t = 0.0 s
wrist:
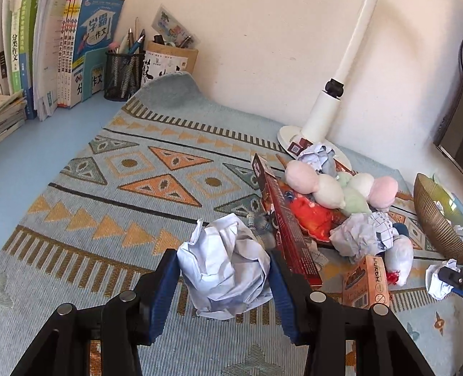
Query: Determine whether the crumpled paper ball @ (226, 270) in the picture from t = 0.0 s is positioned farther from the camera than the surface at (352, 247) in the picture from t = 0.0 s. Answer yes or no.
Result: no
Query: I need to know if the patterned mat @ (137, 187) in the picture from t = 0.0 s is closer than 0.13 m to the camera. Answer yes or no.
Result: no
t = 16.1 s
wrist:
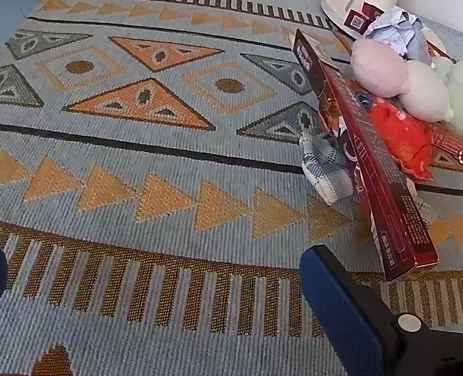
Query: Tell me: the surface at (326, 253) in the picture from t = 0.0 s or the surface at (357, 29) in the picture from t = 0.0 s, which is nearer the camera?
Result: the surface at (326, 253) in the picture from t = 0.0 s
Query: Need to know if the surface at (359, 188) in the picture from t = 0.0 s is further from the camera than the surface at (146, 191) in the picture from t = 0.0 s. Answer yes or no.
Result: yes
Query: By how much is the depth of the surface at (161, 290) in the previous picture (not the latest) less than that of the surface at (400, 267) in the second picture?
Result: 0.051 m
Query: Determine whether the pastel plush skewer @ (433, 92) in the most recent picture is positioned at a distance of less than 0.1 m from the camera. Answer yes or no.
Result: no
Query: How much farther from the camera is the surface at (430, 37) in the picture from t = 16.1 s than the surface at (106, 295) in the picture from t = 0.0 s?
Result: 0.218 m
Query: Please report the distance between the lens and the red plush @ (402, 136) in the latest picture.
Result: about 0.194 m
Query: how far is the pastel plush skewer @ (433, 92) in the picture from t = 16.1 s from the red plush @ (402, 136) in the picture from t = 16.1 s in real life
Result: about 0.037 m
